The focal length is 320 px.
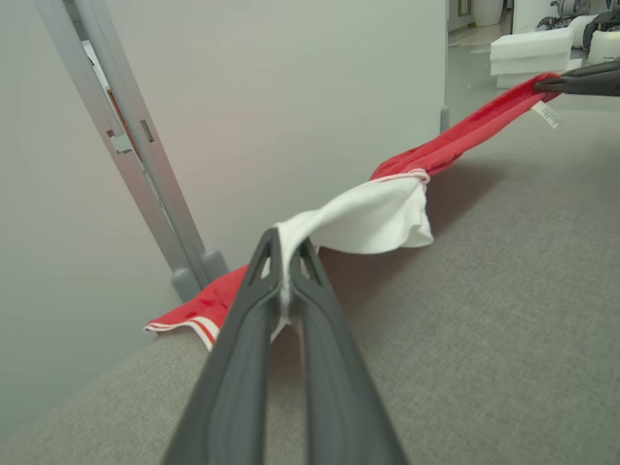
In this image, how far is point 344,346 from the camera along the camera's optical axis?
66 mm

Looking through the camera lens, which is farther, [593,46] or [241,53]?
[593,46]

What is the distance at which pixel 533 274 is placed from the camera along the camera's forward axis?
0.239 m

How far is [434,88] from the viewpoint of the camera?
101.4cm

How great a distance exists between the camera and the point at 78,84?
0.382 m

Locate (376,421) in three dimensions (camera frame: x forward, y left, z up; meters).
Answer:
(0.054, -0.011, -0.031)

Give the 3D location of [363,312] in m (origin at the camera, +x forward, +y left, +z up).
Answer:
(0.238, -0.039, -0.058)

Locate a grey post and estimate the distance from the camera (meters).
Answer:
[133, 148], 0.454 meters

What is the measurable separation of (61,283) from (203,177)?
0.923 ft

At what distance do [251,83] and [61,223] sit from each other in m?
0.395

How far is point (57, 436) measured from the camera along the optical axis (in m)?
0.198

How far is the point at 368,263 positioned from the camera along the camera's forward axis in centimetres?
28.3

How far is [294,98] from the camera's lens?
0.644 meters

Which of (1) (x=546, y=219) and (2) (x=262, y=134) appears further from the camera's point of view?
(2) (x=262, y=134)

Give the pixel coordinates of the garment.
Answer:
(462, 137)

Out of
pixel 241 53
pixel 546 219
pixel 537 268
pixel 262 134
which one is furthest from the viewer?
pixel 262 134

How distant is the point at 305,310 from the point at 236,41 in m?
0.582

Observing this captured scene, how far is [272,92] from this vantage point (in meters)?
0.603

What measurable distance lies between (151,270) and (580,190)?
58.6 cm
